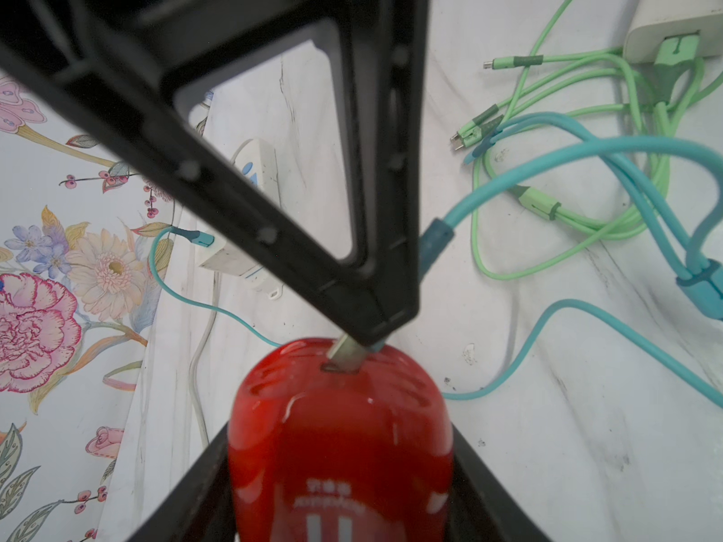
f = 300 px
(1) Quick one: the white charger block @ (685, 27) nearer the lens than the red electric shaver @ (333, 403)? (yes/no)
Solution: no
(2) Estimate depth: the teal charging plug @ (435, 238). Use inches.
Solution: That's 2.7 inches.
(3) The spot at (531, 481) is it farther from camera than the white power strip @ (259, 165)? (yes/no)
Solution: no
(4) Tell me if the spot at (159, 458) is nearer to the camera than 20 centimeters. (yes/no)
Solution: no
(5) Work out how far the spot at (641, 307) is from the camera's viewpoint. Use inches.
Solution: That's 6.9 inches.
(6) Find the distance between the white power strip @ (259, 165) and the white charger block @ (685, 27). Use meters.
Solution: Roughly 0.353 meters in a straight line.
